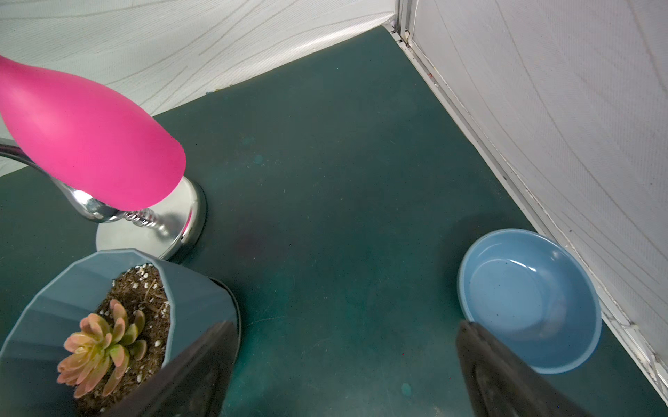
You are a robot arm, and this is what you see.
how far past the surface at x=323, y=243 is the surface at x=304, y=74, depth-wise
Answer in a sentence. The camera's distance to the surface at x=304, y=74 is greater than its distance to the surface at x=323, y=243 by 12.2 centimetres.
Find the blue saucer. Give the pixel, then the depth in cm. x=528, y=299, 25.3 centimetres
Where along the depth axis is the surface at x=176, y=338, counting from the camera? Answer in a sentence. The surface at x=176, y=338 has a depth from the camera of 16.8 centimetres.
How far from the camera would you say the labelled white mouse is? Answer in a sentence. I can't tell, because I don't see any labelled white mouse.
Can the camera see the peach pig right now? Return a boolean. False
